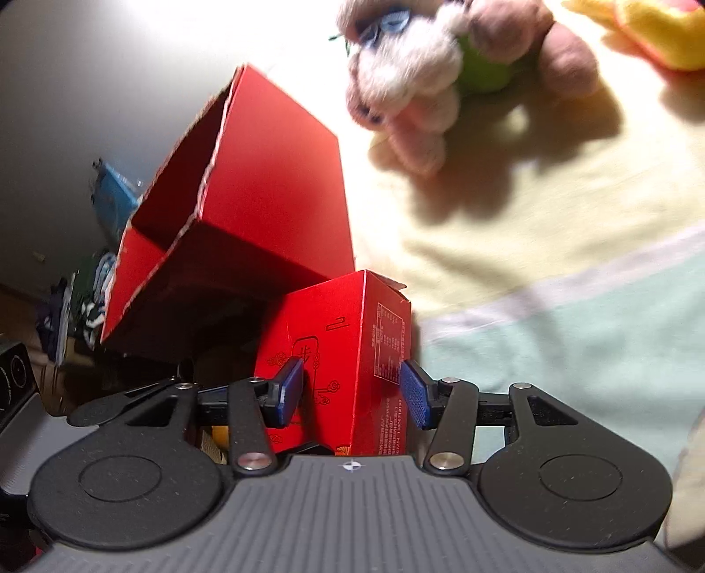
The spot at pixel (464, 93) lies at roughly 21.8 cm from the camera.
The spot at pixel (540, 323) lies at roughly 14.8 cm from the camera.
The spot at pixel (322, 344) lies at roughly 14.1 cm from the camera.
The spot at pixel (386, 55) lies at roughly 16.1 cm from the camera.
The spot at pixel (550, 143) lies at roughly 16.8 cm from the camera.
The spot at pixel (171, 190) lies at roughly 35.6 cm from the camera.
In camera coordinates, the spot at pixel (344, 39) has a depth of 42.4 cm.
